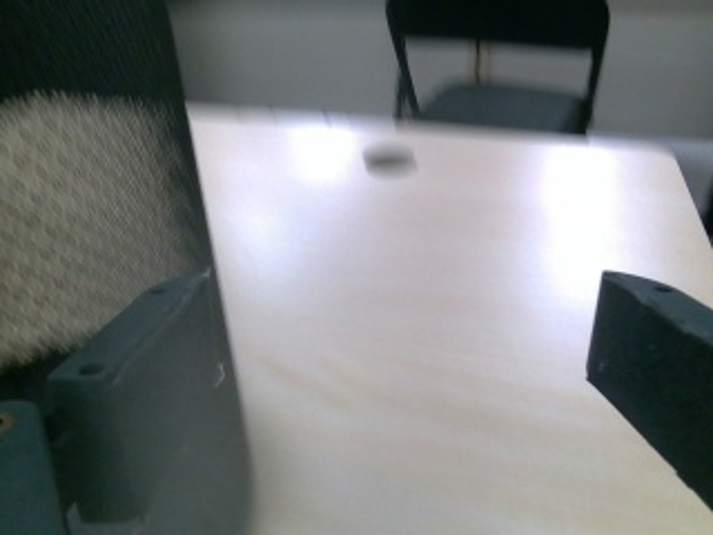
Q1. Work out how far the spot at <241, 99> is from the camera's viewpoint.
[a] 369.3 cm
[b] 749.9 cm
[c] 181.9 cm
[d] 1522.6 cm
A1. c

Q2. Which of the two, the spot at <491, 25> or the spot at <482, 458>, is further from the camera?
[a] the spot at <491, 25>
[b] the spot at <482, 458>
A2. a

Q3. Please compare the spot at <391, 268> and the spot at <457, 117> and say which is nearer to the camera.
[a] the spot at <457, 117>
[b] the spot at <391, 268>
A3. b

Q4. Guess how far the spot at <201, 88> is from the lens.
[a] 185.4 cm
[b] 336.2 cm
A4. a

Q5. What's the range from the camera to the spot at <709, 250>?
[a] 32.4 cm
[b] 16.5 cm
A5. a

Q6. For the log: distance between the spot at <491, 25> and the spot at <201, 88>?
[a] 126.2 cm
[b] 1114.9 cm
[c] 260.9 cm
[d] 539.3 cm
A6. a

